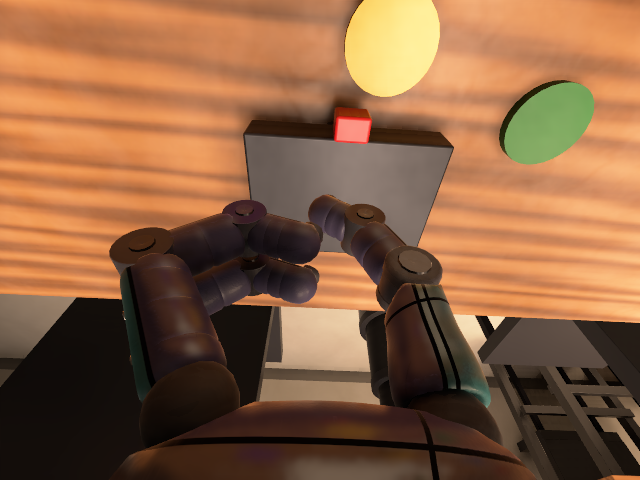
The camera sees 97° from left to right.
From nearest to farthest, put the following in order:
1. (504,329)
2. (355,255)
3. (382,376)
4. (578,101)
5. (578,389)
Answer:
(355,255)
(578,101)
(382,376)
(504,329)
(578,389)

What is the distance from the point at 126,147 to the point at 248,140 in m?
0.109

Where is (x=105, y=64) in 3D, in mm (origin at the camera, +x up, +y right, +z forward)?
(114, -140, 184)

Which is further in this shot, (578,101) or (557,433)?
(557,433)

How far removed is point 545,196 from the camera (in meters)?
0.243

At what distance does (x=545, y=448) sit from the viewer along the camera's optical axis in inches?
59.58

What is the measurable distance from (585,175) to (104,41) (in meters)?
0.363

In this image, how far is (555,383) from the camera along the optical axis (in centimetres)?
135.1

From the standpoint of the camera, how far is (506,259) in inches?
11.43

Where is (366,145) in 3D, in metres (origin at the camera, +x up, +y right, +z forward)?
(0.062, 0.031, 0.186)

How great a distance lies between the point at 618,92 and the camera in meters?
0.191

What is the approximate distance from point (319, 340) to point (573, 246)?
1617mm

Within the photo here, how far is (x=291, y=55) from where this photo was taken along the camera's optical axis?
17.9cm

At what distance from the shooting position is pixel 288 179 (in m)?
0.202

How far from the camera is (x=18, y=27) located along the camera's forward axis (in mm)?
172

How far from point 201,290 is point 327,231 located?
0.040 m

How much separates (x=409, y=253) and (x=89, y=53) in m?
0.236

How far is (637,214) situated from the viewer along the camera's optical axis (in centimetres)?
25.4

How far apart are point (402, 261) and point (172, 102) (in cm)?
20.7

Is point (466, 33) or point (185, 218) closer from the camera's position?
point (466, 33)

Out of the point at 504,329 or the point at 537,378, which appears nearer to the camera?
the point at 504,329

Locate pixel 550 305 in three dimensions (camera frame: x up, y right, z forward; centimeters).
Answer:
(-7.9, 27.6, 33.8)

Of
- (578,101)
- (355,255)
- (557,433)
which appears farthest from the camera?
(557,433)
